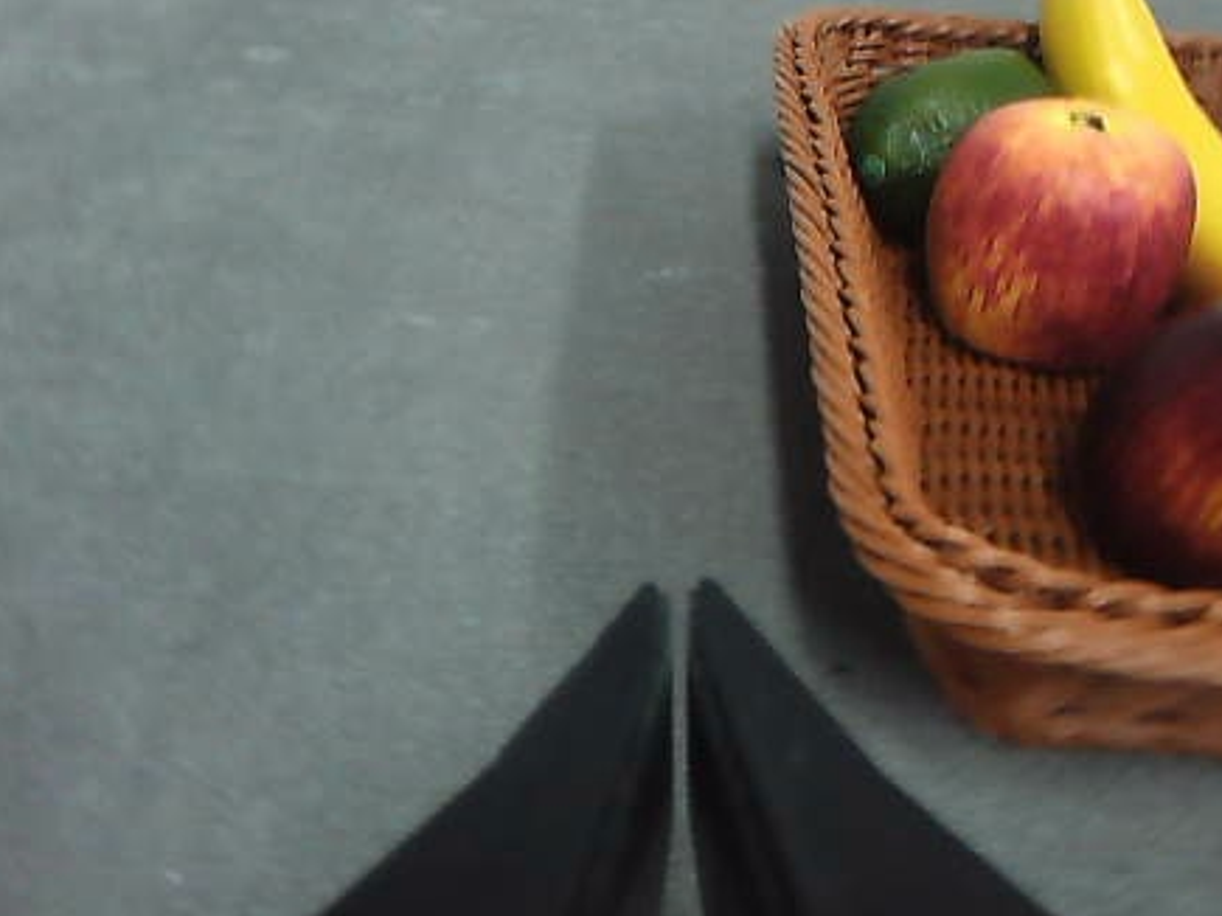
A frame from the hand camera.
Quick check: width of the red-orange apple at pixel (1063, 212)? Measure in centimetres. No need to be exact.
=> 7 centimetres
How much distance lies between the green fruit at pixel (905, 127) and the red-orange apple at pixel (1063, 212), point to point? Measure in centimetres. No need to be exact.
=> 8 centimetres
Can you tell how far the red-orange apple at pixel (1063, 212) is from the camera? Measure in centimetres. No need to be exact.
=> 32 centimetres
